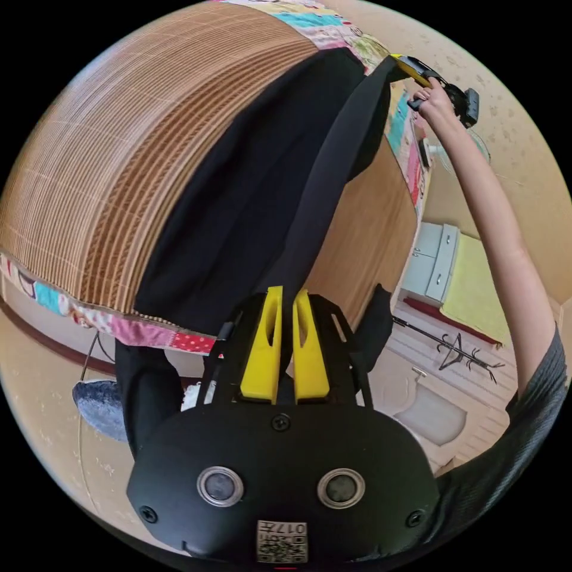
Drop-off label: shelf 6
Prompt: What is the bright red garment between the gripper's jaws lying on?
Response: The garment is black, not red, and it lies on a brown striped mat.

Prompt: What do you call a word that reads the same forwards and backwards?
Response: A palindrome

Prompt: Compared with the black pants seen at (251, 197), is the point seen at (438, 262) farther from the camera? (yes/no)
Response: yes

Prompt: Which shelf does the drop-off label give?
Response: The label gives shelf 6.

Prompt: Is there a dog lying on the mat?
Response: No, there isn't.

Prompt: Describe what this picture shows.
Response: A fisheye view of a bedroom shows a gripper with yellow jaws holding one end of a dark garment over a mat-covered bed, while a person's hand works a second gripper at the other end.

